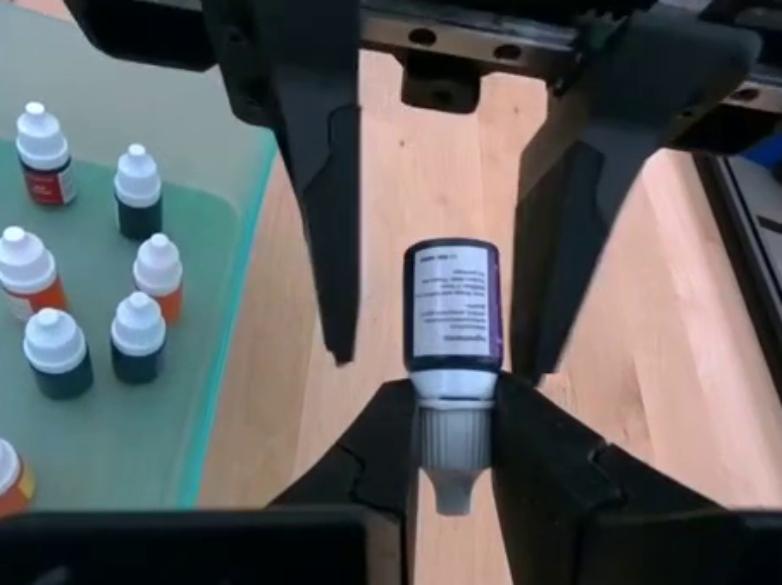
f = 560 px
For the white cap at column 55, row 348, the width is 2.2 centimetres.
The white cap at column 55, row 348 appears at a camera distance of 18.6 centimetres.
